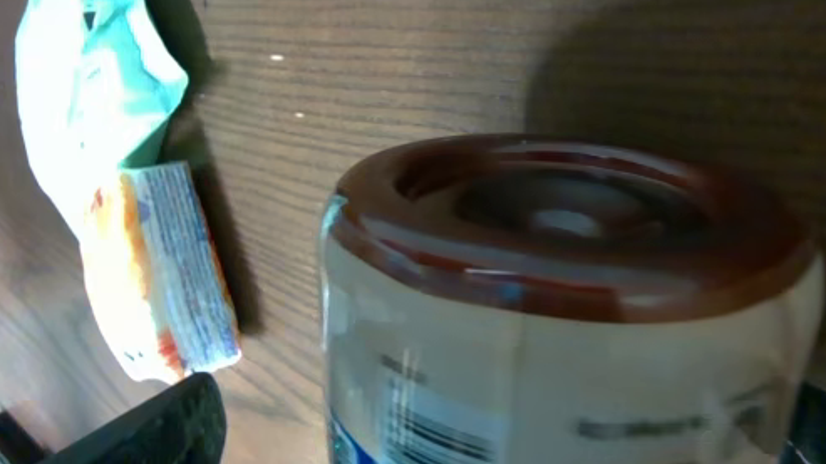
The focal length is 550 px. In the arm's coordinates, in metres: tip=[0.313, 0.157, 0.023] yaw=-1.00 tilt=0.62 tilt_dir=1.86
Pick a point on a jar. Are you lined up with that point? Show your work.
Jar: at (570, 292)
Going straight down, the gripper lands at: (556, 337)
Offset right in the image ≈ 0.025 m
Offset up in the image ≈ 0.036 m
Image right, in the arm's axes = (cos(yaw), sin(yaw)) = (cos(-1.00), sin(-1.00)) = (0.540, -0.841)
Image up, in the arm's axes = (-sin(yaw), cos(yaw)) = (0.841, 0.540)
Move = offset right · image right + offset up · image up = 0.025 · (0.540, -0.841) + 0.036 · (0.841, 0.540) = (0.044, -0.002) m
New position = tip + move = (0.313, 0.157) + (0.044, -0.002) = (0.357, 0.155) m
Distance to move = √(0.044² + (-0.002)²) = 0.044 m
Lined up (within 0.02 m)? 0.044 ≥ 0.02, so no
